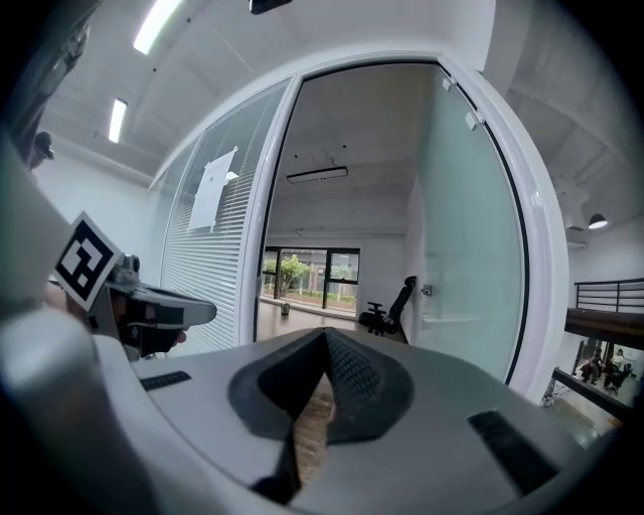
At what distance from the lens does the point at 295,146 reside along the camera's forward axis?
259.9 cm

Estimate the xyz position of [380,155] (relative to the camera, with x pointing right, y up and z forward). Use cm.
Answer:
(114.4, 194.2, 253.7)

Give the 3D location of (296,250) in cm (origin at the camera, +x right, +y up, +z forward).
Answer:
(-83.5, 12.4, 483.0)

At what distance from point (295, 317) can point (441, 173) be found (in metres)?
3.645

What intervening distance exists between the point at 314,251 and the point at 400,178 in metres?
3.051

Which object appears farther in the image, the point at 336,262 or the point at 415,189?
the point at 336,262

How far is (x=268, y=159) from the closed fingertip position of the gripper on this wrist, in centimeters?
71.5

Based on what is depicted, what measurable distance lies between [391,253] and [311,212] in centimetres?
244.4

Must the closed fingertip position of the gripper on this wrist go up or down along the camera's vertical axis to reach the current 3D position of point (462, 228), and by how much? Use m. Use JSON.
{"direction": "up", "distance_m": 0.186}

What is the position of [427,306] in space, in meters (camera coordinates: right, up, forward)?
(0.857, -0.422, 1.058)

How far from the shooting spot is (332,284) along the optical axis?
4220mm

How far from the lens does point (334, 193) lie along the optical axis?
13.209 ft

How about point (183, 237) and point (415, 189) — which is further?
point (415, 189)

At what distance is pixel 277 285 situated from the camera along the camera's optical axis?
15.936ft

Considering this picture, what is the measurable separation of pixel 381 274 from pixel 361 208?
1692mm

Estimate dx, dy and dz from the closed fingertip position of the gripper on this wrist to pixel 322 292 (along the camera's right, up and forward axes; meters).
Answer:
(0.015, -1.032, 4.194)

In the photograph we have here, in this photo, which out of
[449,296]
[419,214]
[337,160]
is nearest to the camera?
[449,296]

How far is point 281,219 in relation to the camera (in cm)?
465.8

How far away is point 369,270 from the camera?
11.648ft

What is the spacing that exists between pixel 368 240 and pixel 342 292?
1.555 metres

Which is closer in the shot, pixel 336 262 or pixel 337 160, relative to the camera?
pixel 337 160

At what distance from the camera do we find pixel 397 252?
10.844 ft

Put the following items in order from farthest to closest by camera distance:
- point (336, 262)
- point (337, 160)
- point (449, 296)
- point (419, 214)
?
point (336, 262)
point (337, 160)
point (419, 214)
point (449, 296)

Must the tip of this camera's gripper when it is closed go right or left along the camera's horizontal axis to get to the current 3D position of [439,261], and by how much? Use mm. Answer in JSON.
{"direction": "right", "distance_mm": 824}

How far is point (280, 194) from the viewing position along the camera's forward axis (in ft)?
14.706

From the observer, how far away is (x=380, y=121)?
1.835 metres

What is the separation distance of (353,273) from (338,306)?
1020 mm
